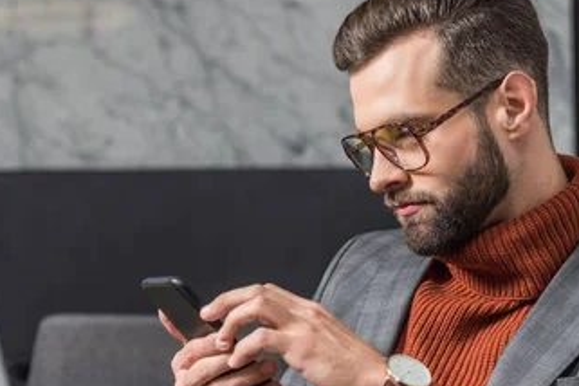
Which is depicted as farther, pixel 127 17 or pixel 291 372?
pixel 127 17

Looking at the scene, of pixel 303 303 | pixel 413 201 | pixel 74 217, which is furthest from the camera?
pixel 74 217

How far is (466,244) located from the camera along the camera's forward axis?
1.67 m

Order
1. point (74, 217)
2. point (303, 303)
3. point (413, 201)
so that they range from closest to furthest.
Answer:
point (303, 303) → point (413, 201) → point (74, 217)

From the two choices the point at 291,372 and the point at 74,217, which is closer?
the point at 291,372

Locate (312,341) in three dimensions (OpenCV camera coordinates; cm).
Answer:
(2, 14, 135)

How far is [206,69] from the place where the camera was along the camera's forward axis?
137 inches

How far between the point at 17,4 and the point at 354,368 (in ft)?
7.65

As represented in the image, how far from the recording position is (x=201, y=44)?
3.49 m

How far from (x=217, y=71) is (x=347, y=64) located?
1781mm

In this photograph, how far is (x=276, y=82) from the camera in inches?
137

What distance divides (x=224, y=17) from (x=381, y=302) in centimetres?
183

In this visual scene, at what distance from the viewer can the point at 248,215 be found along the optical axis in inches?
122

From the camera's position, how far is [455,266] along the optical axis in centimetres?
171

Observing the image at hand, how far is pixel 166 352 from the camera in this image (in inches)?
100

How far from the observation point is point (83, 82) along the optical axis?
348cm

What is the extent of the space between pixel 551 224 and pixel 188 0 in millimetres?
1991

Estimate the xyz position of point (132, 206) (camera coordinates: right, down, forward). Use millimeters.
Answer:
(-332, 29, 3097)

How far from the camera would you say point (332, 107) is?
3.48 metres

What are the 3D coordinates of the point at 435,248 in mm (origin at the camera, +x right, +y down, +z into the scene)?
(164, 62, 1652)

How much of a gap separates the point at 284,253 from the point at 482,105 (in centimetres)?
143

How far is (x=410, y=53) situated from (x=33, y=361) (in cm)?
122

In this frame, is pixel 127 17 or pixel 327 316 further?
pixel 127 17
